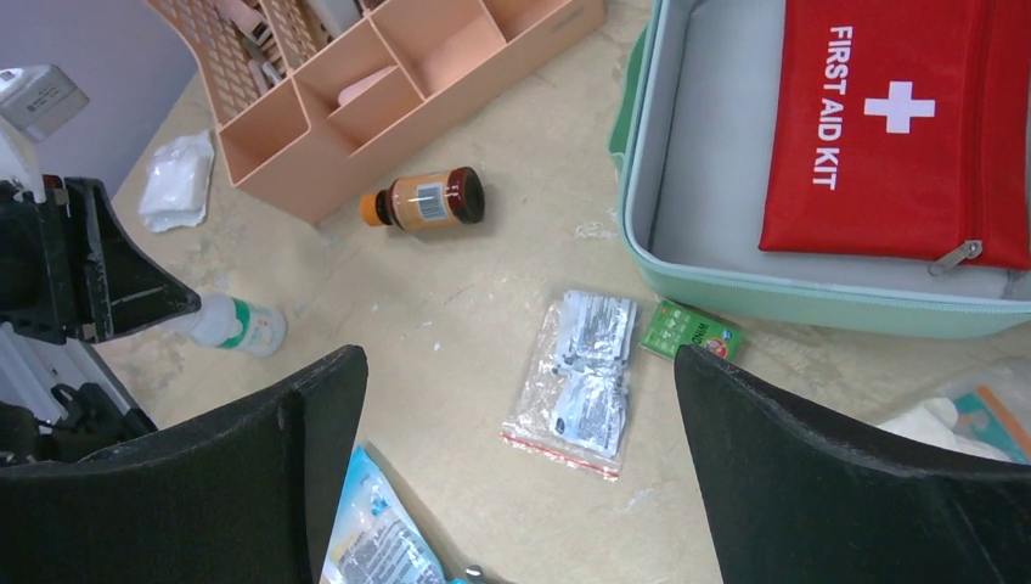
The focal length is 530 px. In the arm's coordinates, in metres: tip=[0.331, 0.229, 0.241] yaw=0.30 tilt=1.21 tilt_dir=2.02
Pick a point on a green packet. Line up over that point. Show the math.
Green packet: pixel (677, 327)
Where the gripper would land: (644, 414)
Error right in the image ≈ 0.027 m
Error up in the image ≈ 0.052 m
Image right, in the arm's axes = (cos(yaw), sin(yaw)) = (cos(0.30), sin(0.30)) = (0.955, 0.296)
Image up, in the arm's axes = (-sin(yaw), cos(yaw)) = (-0.296, 0.955)
Move = error right × image right + error up × image up = 0.027 × (0.955, 0.296) + 0.052 × (-0.296, 0.955) = (0.010, 0.058) m
Goal = tip + move = (0.331, 0.229) + (0.010, 0.058) = (0.341, 0.287) m
Length of the move = √(0.010² + 0.058²) = 0.059 m
Already lined up (within 0.02 m)? 0.059 ≥ 0.02, so no
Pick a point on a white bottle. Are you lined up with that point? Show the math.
White bottle: pixel (237, 325)
Where the gripper would land: (644, 414)
Error right in the image ≈ -0.315 m
Error up in the image ≈ 0.073 m
Image right, in the arm's axes = (cos(yaw), sin(yaw)) = (cos(0.30), sin(0.30)) = (0.955, 0.296)
Image up, in the arm's axes = (-sin(yaw), cos(yaw)) = (-0.296, 0.955)
Move = error right × image right + error up × image up = -0.315 × (0.955, 0.296) + 0.073 × (-0.296, 0.955) = (-0.322, -0.024) m
Goal = tip + move = (0.331, 0.229) + (-0.322, -0.024) = (0.009, 0.205) m
Length of the move = √((-0.322)² + (-0.024)²) = 0.323 m
Lined up (within 0.02 m)? 0.323 ≥ 0.02, so no
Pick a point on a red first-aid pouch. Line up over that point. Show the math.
Red first-aid pouch: pixel (900, 163)
Where the gripper would land: (644, 414)
Error right in the image ≈ 0.163 m
Error up in the image ≈ 0.137 m
Image right, in the arm's axes = (cos(yaw), sin(yaw)) = (cos(0.30), sin(0.30)) = (0.955, 0.296)
Image up, in the arm's axes = (-sin(yaw), cos(yaw)) = (-0.296, 0.955)
Move = error right × image right + error up × image up = 0.163 × (0.955, 0.296) + 0.137 × (-0.296, 0.955) = (0.115, 0.179) m
Goal = tip + move = (0.331, 0.229) + (0.115, 0.179) = (0.446, 0.408) m
Length of the move = √(0.115² + 0.179²) = 0.213 m
Already lined up (within 0.02 m)? 0.213 ≥ 0.02, so no
